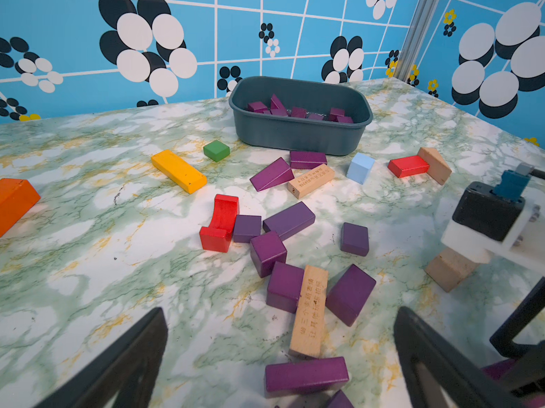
To avoid the red wooden arch block seen at (x=219, y=222), the gripper should sidestep right.
the location of the purple wedge seen at (x=272, y=174) relative to the red wooden arch block seen at (x=219, y=222), in camera left/right, up/down, forward/back: 0.06 metres right, 0.06 metres up and 0.07 metres forward
